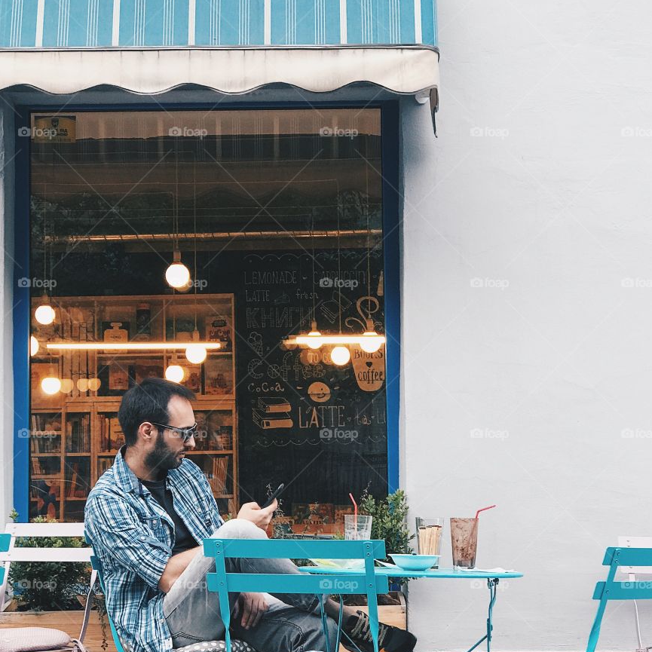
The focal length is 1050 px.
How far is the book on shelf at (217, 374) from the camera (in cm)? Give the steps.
Edge pixels: (217, 353), (217, 396)
Actual span ≈ 26.3 cm
Span in the image = 396 - 353 = 43 px
Depth = focal length * actual span / span in the image = 1050 * 26.3 / 43 = 642.2 cm
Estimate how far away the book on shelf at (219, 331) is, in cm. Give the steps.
Edge pixels: (220, 315), (220, 350)
Actual span ≈ 21.5 cm
Span in the image = 350 - 315 = 35 px
Depth = focal length * actual span / span in the image = 1050 * 21.5 / 35 = 645.0 cm
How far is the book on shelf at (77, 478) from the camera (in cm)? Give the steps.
Edge pixels: (78, 458), (79, 499)
Actual span ≈ 23.4 cm
Span in the image = sqrt((79 - 78)^2 + (499 - 458)^2) = 41 px
Depth = focal length * actual span / span in the image = 1050 * 23.4 / 41 = 599.3 cm
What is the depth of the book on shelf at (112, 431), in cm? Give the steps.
Edge pixels: (107, 414), (110, 453)
Actual span ≈ 23.8 cm
Span in the image = sqrt((110 - 107)^2 + (453 - 414)^2) = 39 px
Depth = focal length * actual span / span in the image = 1050 * 23.8 / 39 = 640.8 cm
